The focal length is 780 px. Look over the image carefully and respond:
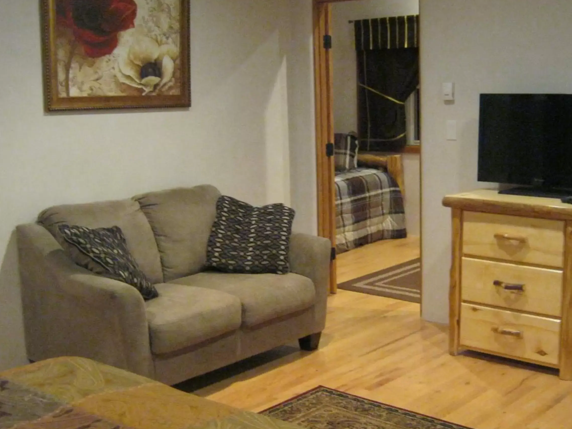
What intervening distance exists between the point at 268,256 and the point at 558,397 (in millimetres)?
1616

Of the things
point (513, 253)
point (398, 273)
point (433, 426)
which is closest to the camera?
point (433, 426)

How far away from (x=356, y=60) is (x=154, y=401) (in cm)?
617

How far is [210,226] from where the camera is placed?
440cm

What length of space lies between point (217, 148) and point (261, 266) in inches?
39.1

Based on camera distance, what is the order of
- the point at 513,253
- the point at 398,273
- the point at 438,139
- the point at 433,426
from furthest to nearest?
the point at 398,273
the point at 438,139
the point at 513,253
the point at 433,426

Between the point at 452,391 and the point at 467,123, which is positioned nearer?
the point at 452,391

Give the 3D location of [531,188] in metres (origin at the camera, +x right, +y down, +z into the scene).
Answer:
(1.35, -0.14, 4.23)

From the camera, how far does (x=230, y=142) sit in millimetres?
4924

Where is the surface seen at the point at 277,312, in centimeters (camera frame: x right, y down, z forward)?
(-4, 50, 396)

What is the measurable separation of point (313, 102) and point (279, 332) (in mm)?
1856

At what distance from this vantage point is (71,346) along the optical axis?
11.9ft

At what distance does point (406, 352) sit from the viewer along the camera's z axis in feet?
14.0

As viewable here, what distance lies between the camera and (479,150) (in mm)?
4281

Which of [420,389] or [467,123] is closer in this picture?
[420,389]

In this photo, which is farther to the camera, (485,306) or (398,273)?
(398,273)

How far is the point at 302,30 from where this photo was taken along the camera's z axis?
5.25 meters

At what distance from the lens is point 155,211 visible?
166 inches

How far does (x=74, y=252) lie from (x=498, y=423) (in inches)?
79.6

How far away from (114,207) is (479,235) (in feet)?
6.21

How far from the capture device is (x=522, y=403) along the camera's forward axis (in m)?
3.55

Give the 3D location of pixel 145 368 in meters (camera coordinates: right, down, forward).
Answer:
(-0.61, 0.67, 3.42)

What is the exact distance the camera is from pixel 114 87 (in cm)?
422
